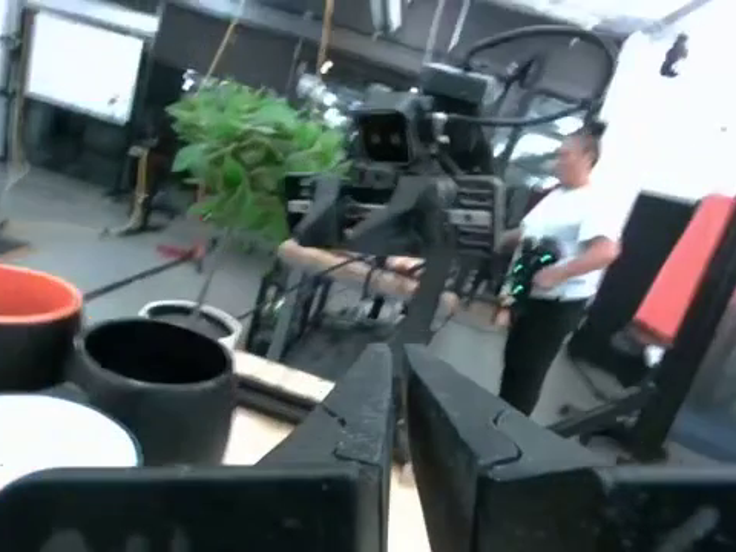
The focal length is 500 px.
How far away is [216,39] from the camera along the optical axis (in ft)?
15.739

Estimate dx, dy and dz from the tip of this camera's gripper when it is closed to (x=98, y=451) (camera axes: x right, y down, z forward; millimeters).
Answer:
(-110, 47, 76)

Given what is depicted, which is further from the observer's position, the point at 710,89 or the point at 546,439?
the point at 710,89

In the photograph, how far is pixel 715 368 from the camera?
3.004 meters

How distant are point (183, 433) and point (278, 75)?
5.182 metres

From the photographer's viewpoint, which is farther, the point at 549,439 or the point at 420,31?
the point at 420,31

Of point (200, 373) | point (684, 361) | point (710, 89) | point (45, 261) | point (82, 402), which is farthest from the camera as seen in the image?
point (710, 89)

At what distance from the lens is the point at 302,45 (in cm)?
488.6

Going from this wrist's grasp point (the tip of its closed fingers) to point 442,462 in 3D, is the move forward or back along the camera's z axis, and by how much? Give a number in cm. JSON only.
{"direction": "back", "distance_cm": 3.5}

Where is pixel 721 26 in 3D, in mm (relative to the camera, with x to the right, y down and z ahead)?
(3117, -2201, 4467)

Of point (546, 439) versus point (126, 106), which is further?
point (126, 106)

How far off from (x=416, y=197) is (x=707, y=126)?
5.348 m

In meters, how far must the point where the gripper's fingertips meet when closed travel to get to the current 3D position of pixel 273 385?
0.810

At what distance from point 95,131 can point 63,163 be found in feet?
1.566

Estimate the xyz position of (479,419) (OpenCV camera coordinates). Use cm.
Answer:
(1.6, 2.0, 7.1)

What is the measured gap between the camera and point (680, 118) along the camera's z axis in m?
4.700

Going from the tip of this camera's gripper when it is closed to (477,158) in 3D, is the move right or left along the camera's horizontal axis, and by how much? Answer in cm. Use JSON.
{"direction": "right", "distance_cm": 8.8}

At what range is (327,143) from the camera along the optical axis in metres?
0.627

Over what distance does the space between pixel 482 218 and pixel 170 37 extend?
5.338 meters

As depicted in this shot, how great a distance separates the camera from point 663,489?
3.6cm

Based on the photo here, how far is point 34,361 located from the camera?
0.266m

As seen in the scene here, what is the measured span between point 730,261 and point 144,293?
3.202 metres

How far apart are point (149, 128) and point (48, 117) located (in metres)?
1.016

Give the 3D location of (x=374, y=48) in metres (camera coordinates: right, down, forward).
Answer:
(0.064, -2.264, 4.943)

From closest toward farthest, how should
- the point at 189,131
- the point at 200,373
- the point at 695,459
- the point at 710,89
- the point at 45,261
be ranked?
the point at 200,373
the point at 189,131
the point at 695,459
the point at 45,261
the point at 710,89

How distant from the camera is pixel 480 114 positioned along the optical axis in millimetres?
420

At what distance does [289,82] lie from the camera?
4.950 metres
